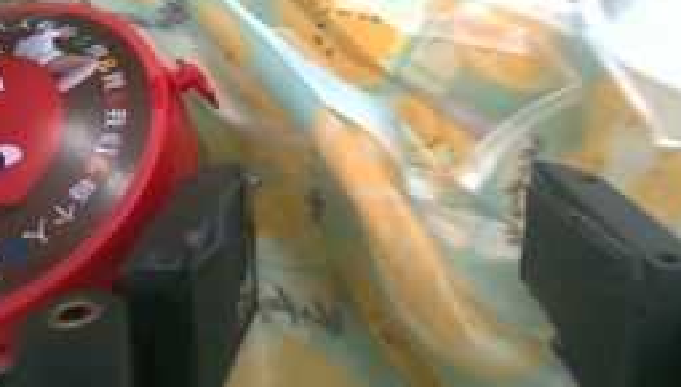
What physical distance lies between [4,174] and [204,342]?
4.3cm

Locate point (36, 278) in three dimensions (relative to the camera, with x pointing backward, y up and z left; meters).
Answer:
(-0.079, -0.012, 0.042)

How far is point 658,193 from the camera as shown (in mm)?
92

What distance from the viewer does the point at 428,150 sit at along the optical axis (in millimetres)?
143

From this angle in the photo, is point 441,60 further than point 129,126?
Yes

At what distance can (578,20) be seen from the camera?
0.14 metres

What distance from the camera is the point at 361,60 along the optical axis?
15.7 centimetres

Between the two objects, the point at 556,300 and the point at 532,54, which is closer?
the point at 556,300

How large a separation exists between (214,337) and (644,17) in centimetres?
17.4

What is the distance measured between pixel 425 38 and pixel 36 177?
105 millimetres

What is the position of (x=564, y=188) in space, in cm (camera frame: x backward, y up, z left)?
(-8.4, 0.1, -3.2)

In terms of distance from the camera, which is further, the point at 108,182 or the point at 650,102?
the point at 650,102

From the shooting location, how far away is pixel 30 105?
0.301ft

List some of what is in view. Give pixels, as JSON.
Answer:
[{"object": "cloth", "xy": [412, 134]}]

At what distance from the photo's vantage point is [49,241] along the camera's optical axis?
81mm

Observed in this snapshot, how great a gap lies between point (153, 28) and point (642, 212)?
0.10 m

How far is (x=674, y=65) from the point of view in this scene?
0.572ft

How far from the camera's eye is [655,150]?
9.3 cm
